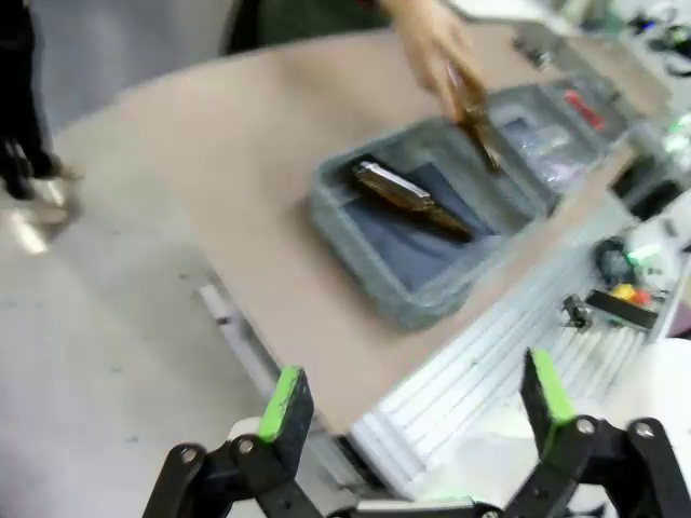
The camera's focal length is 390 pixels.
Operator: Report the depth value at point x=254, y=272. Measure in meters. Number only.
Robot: 0.467
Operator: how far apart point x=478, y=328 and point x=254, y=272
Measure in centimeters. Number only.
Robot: 43.0
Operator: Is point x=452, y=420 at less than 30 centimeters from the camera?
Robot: no
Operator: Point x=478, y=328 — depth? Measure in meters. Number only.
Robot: 0.685
